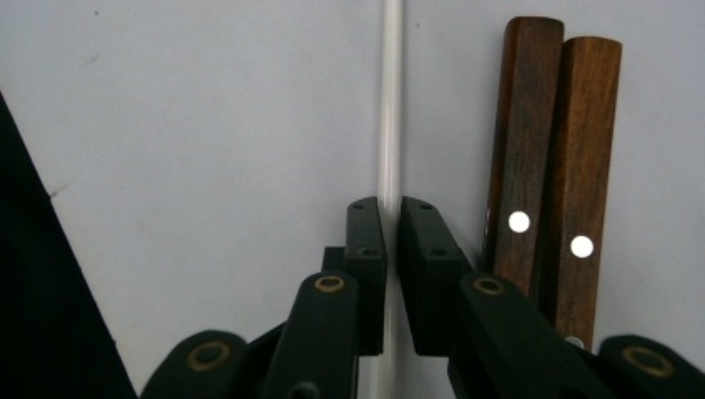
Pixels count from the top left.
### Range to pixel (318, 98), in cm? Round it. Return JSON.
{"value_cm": 11}

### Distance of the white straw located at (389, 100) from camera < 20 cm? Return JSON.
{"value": true}

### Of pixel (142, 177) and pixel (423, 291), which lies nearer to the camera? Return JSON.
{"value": "pixel (423, 291)"}

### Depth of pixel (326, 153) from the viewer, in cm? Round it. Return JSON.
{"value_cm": 11}

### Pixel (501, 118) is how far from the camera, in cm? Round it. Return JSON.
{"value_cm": 10}

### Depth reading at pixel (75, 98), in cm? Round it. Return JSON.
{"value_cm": 12}

